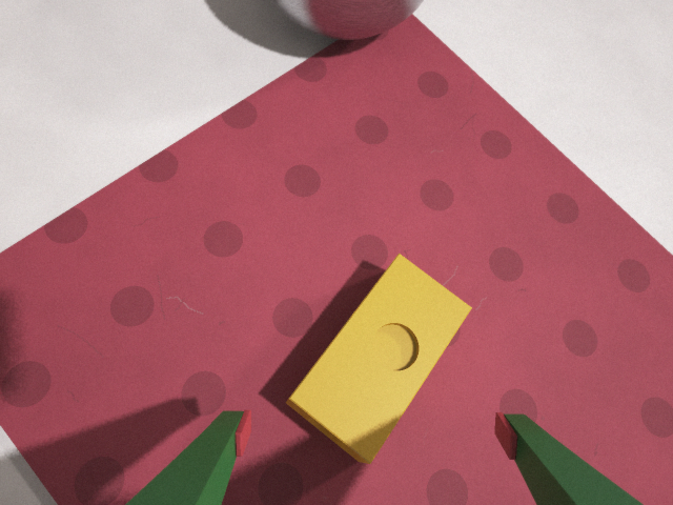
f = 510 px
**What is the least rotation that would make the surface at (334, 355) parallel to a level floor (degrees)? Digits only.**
0

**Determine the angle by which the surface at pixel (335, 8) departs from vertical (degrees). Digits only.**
3

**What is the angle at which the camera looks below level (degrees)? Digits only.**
68

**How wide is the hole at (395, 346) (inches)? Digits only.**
0.8

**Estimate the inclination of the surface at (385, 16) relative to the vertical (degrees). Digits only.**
7

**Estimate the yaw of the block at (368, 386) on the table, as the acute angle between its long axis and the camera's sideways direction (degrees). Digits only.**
53

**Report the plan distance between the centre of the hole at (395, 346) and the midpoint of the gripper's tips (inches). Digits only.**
1.3

